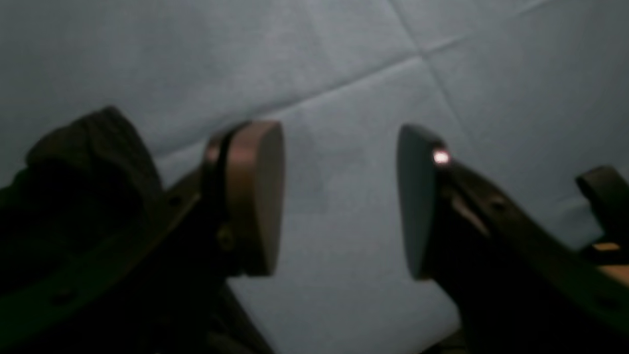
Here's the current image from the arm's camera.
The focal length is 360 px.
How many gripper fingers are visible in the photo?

Two

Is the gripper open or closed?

Open

How far away does point (349, 267) sit from the point where this was shot (centimeters)? No need to be exact. Leave out the unit.

22

How far into the scene is the cloth seen at (111, 26), counting from the camera (centimeters)? No need to be exact. Leave out the unit.

25

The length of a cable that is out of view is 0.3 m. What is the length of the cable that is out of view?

The cable that is out of view is 0.3 m long.

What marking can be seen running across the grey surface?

Crossing crease-like lines

Which of point (162, 134) and point (251, 246) is at the front, depth-wise?

point (251, 246)

